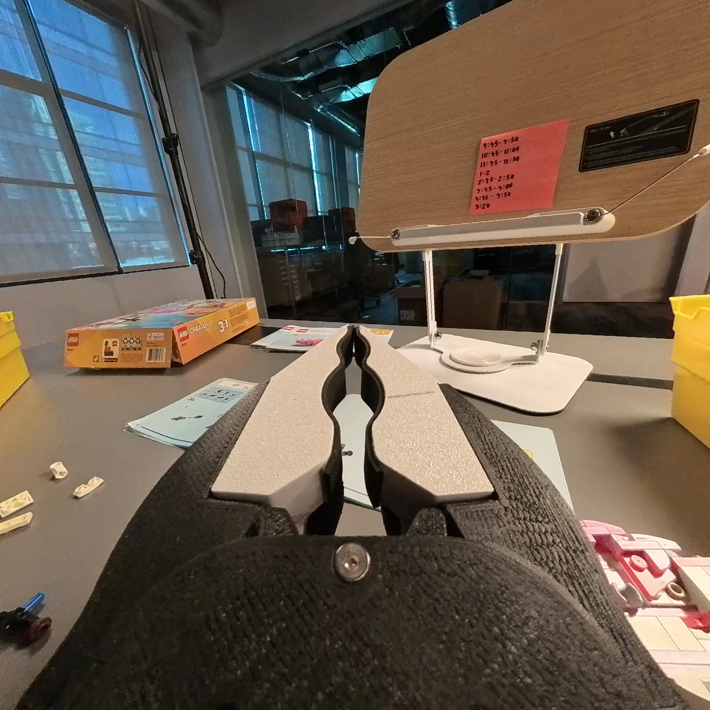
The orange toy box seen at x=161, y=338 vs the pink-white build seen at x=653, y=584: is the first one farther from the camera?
Yes.
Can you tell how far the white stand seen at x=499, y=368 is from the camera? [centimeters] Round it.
35
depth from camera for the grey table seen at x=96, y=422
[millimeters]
322
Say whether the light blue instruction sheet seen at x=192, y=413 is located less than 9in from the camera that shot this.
No.
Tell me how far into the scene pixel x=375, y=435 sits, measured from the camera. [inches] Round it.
3
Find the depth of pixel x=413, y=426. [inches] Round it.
3
